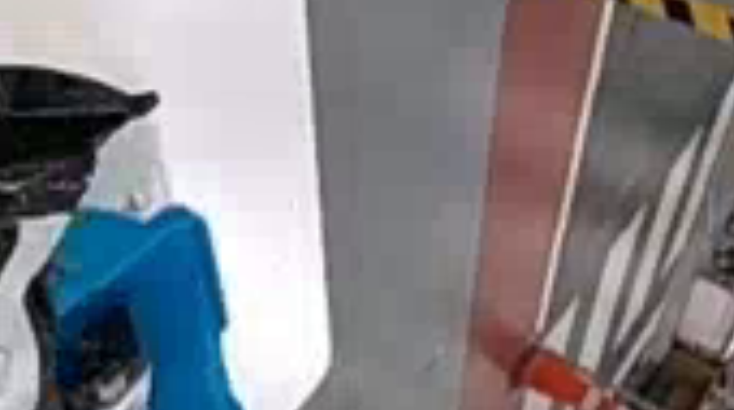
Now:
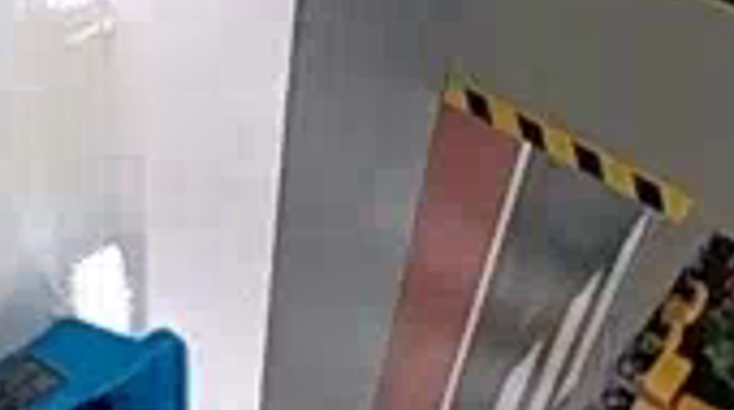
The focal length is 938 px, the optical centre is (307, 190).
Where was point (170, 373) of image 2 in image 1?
[193, 252]
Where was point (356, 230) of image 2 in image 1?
[433, 112]
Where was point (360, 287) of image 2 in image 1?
[445, 170]
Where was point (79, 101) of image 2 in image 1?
out of view
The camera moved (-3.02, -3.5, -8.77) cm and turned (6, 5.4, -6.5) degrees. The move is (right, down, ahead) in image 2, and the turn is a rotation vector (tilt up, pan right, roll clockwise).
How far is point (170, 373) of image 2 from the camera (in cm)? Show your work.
In image 1: (193, 252)
Lens distortion: small
Corrected for the turn = (193, 252) rotated by (-6, -5.4, 6.5) degrees = (88, 335)
Shift in x = 88 - 170 = -82 px
Pixels from centre = 88 - 307 = -219 px
Depth = (focal length · move right - pixels from centre · move ahead) / shift = (938 · (-3.02) - (-219) · (-8.77)) / (-82) = (-2832.76 - 1920.63) / (-82) = -4753.39 / (-82) = 58.0 cm
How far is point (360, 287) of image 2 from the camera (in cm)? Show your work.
In image 1: (445, 170)
Lens distortion: small
Corrected for the turn = (445, 170) rotated by (-6, -5.4, 6.5) degrees = (352, 279)
Shift in x = 352 - 360 = -8 px, too small to triangulate
Estimated depth ≈ 317.6 cm
